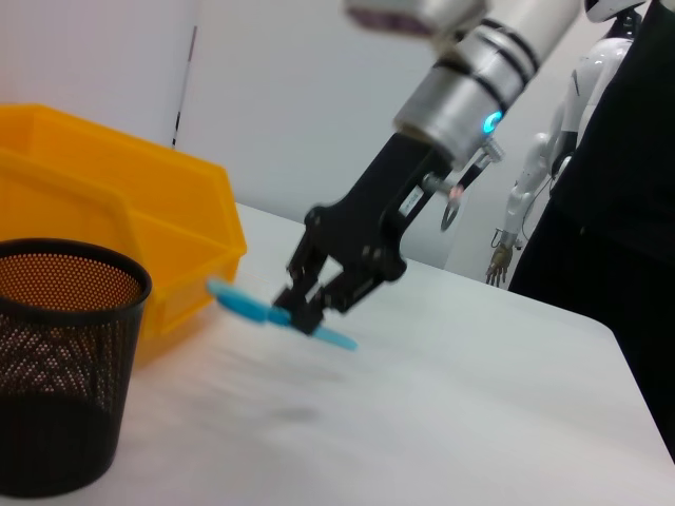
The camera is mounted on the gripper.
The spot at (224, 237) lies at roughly 52.7 centimeters from the camera.
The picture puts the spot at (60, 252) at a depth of 34.7 centimeters.
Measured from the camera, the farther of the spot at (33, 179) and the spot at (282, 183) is the spot at (282, 183).
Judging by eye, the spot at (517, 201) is 232.4 centimeters from the camera.
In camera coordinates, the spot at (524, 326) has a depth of 70.5 centimeters.
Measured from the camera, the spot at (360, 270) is 39.5 centimeters away.
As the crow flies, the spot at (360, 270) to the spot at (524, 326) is 37.2 centimeters.
